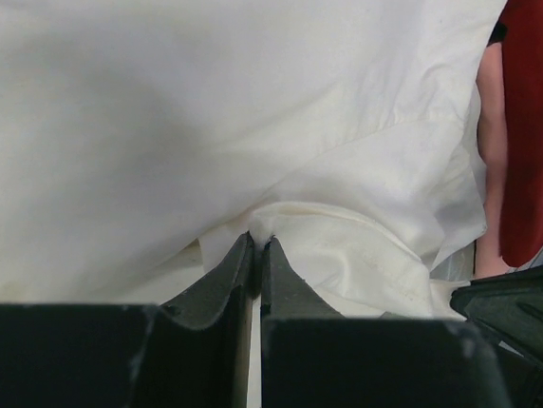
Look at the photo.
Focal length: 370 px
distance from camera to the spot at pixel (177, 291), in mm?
181 mm
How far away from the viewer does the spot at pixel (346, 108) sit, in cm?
22.7 cm
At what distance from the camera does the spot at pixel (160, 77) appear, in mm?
158 mm
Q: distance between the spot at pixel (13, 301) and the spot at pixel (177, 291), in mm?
66 mm
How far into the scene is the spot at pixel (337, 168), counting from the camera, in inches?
9.1 in
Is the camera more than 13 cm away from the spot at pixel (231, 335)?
no
